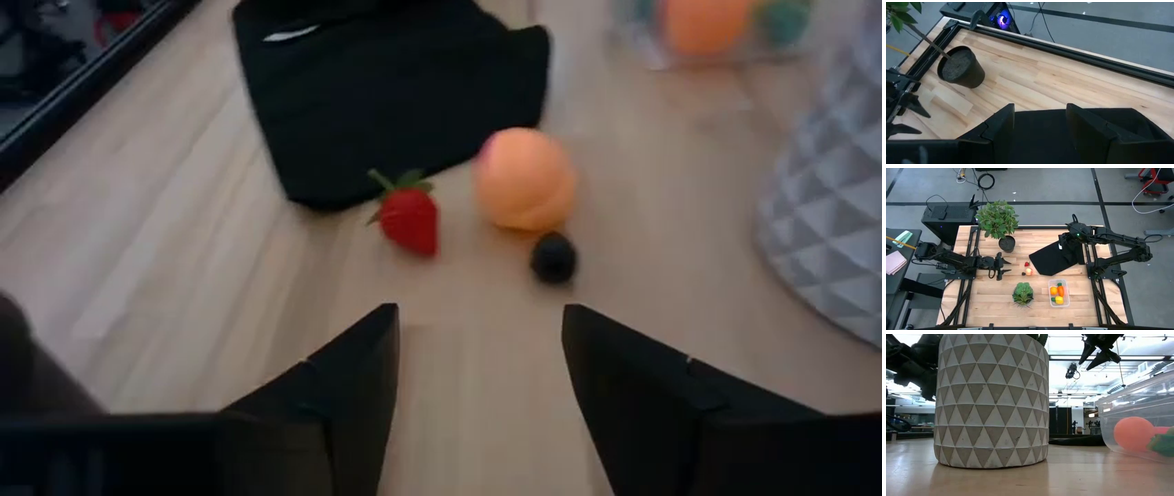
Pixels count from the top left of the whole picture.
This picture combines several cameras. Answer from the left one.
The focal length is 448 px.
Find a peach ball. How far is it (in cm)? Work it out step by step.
Position in the image: (525, 177)
Opposite edges: (474, 180), (576, 180)
Size in pixels = 576 - 474 = 102 px
True size ≈ 5.0 cm
Distance from the camera = focal length × true size / size in pixels = 448 × 5.0 / 102 = 22.0 cm
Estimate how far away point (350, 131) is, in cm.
31.4
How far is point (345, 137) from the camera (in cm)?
30.9
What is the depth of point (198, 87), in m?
0.40
